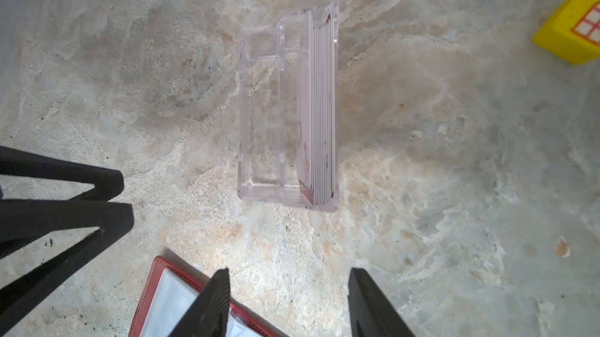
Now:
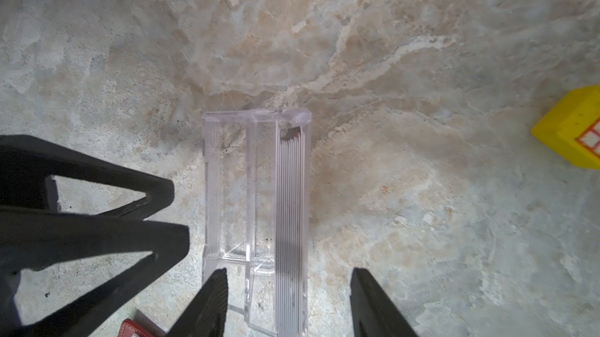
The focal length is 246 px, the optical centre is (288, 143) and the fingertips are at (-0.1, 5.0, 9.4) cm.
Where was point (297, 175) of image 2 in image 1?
[330, 61]
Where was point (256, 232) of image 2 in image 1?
[282, 160]
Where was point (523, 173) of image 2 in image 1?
[528, 78]
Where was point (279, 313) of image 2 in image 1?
[315, 174]
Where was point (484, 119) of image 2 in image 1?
[488, 34]
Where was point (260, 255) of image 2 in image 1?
[286, 181]
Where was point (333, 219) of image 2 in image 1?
[354, 140]
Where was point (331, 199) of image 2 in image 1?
[351, 122]
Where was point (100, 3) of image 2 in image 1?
out of view
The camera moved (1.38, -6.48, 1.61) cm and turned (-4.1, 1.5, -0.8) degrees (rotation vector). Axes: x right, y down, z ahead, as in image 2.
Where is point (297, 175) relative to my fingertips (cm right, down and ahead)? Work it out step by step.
Same point in image 1: (330, 61)
Lens distortion: small
Corrected for the turn = (330, 61) rotated by (4.1, -1.5, 0.8) degrees = (326, 42)
Disparity in y = 42 - 175 = -133 px
Pixels from centre = 42 - 143 = -101 px
Depth = (focal length * move down - pixels from centre * move ahead) / disparity = (246 * (-6.48) - (-101) * 1.61) / (-133) = (-1594.08 - (-162.61)) / (-133) = -1431.47 / (-133) = 10.8 cm
Right of the camera = (x - centre x) * depth / focal length = (297 - 288) * 10.8 / 246 = 0.4 cm
Down from the camera = (y - centre y) * depth / focal length = (175 - 143) * 10.8 / 246 = 1.4 cm
Offset = (right, down, depth) - fingertips = (0.4, 1.4, 10.8) - (-0.1, 5.0, 9.4) = (0.5, -3.6, 1.4) cm
If I closed now, would that point be between the fingertips? no
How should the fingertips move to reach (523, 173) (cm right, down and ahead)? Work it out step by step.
Same point in image 1: (528, 78)
Lens distortion: small
Corrected for the turn = (528, 78) rotated by (4.1, -1.5, 0.8) degrees = (522, 64)
Disparity in y = 64 - 173 = -109 px
Pixels from centre = 64 - 143 = -79 px
Depth = (focal length * move down - pixels from centre * move ahead) / disparity = (246 * (-6.48) - (-79) * 1.61) / (-109) = (-1594.08 - (-127.19)) / (-109) = -1466.89 / (-109) = 13.5 cm
Right of the camera: about 13.0 cm
Down from the camera: about 1.5 cm
Offset = (right, down, depth) - fingertips = (13.0, 1.5, 13.5) - (-0.1, 5.0, 9.4) = (13.1, -3.5, 4.1) cm
If I closed now, would that point be between the fingertips? no
